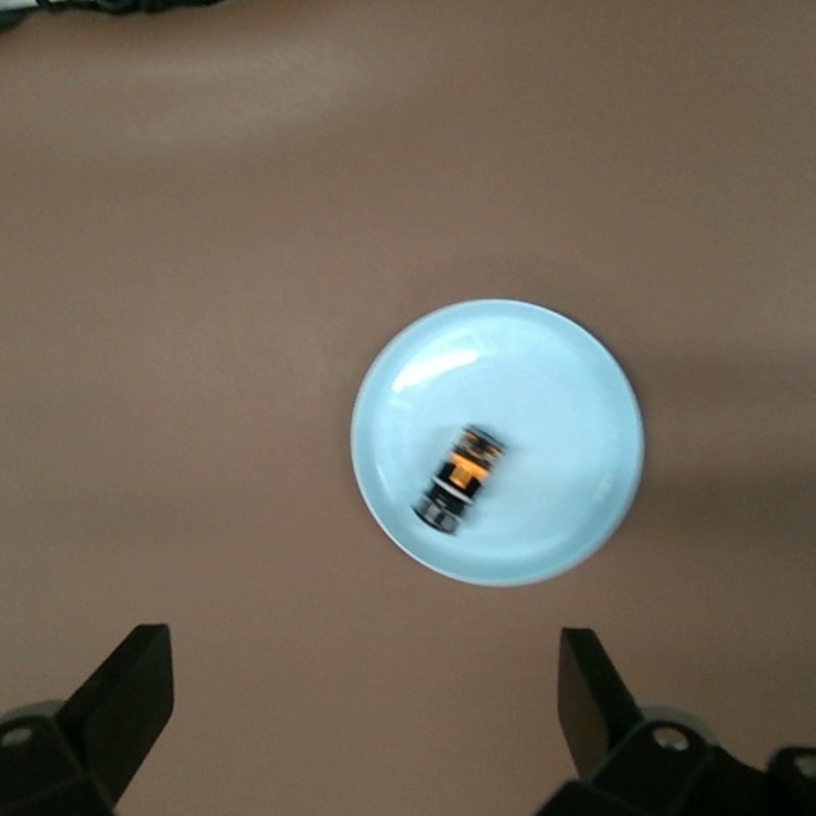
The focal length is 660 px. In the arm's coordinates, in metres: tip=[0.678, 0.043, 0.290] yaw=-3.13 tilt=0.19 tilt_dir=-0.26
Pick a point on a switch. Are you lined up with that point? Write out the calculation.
Switch: pixel (459, 476)
Going straight down, the gripper lands at: (463, 497)
Offset right in the picture: about -0.002 m
Offset up in the picture: about 0.014 m
Picture right, in the arm's axes = (cos(yaw), sin(yaw)) = (cos(-3.13), sin(-3.13)) = (-1.000, -0.012)
Picture up, in the arm's axes = (-sin(yaw), cos(yaw)) = (0.012, -1.000)
Move = offset right * picture right + offset up * picture up = -0.002 * (-1.000, -0.012) + 0.014 * (0.012, -1.000) = (0.002, -0.014) m
New position = tip + move = (0.678, 0.043) + (0.002, -0.014) = (0.680, 0.029) m
Distance to move = sqrt(0.002^2 + (-0.014)^2) = 0.014 m
Lined up (within 0.02 m)? 0.014 < 0.02, so yes
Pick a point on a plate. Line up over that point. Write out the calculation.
Plate: pixel (563, 391)
Going straight down, the gripper lands at: (463, 497)
Offset right in the picture: about 0.063 m
Offset up in the picture: about 0.066 m
Picture right, in the arm's axes = (cos(yaw), sin(yaw)) = (cos(-3.13), sin(-3.13)) = (-1.000, -0.012)
Picture up, in the arm's axes = (-sin(yaw), cos(yaw)) = (0.012, -1.000)
Move = offset right * picture right + offset up * picture up = 0.063 * (-1.000, -0.012) + 0.066 * (0.012, -1.000) = (-0.062, -0.067) m
New position = tip + move = (0.678, 0.043) + (-0.062, -0.067) = (0.616, -0.024) m
Distance to move = sqrt((-0.062)^2 + (-0.067)^2) = 0.091 m
Lined up before moving (within 0.02 m)? 0.091 >= 0.02, so no
